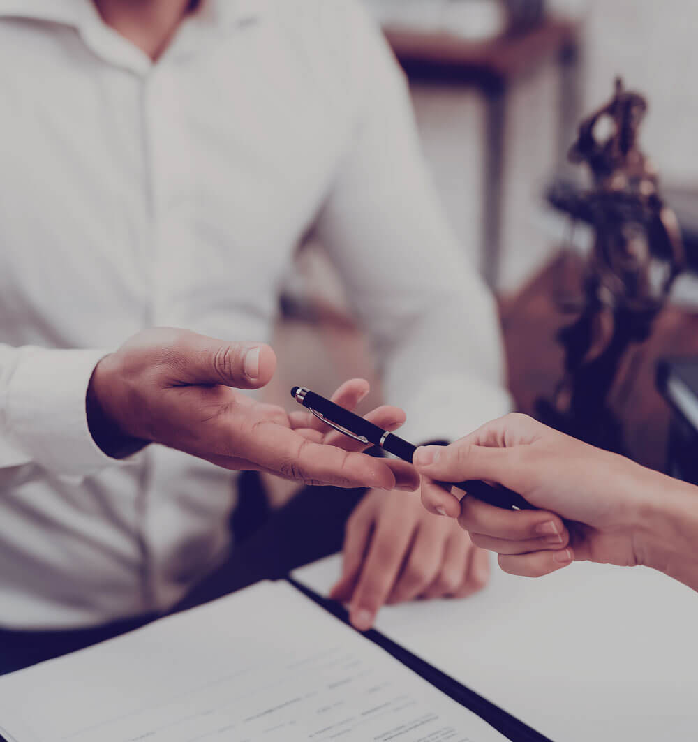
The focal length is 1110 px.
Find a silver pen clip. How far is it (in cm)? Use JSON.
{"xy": [340, 427], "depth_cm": 55.1}
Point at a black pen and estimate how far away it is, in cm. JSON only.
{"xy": [398, 447], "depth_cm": 54.2}
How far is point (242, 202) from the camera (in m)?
0.80
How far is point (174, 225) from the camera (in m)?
0.76
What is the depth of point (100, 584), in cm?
79.3
